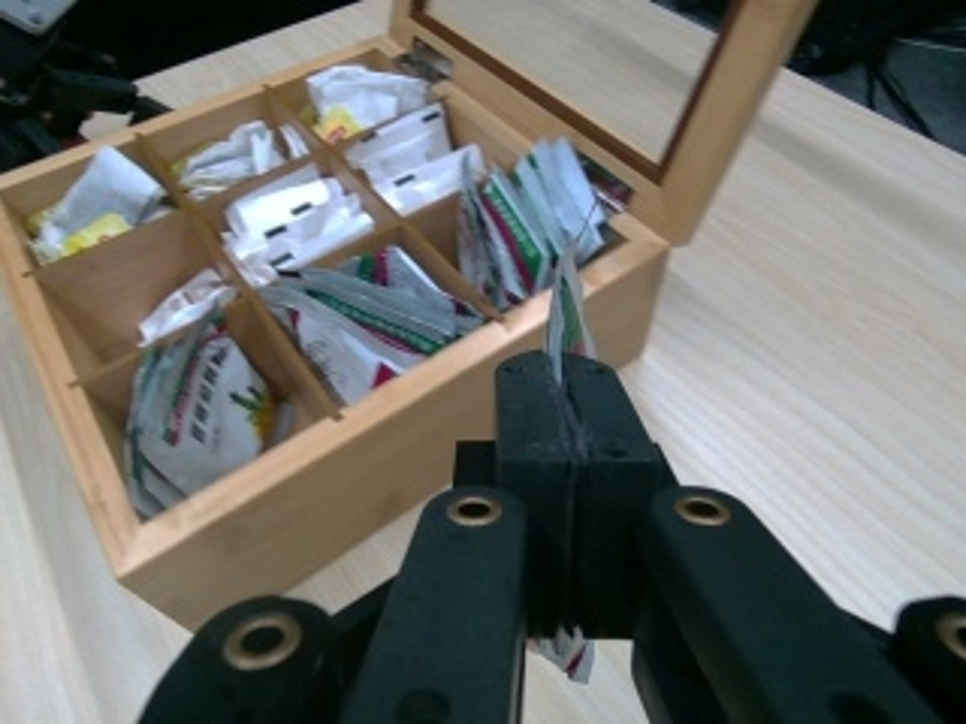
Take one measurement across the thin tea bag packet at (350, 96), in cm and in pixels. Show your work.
Actual span: about 5.0 cm
Edges: (317, 110), (403, 76)
Apparent span = sqrt((403 - 317)^2 + (110 - 76)^2) = 92 px
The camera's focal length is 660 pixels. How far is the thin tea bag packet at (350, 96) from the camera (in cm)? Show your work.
Distance from the camera = focal length * actual span / apparent span = 660 * 5.0 / 92 = 35.9 cm
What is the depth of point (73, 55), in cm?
38.0
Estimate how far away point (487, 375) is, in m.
0.25
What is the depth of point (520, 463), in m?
0.08
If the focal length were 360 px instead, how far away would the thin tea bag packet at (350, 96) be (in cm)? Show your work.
Distance from the camera = focal length * actual span / apparent span = 360 * 5.0 / 92 = 19.6 cm
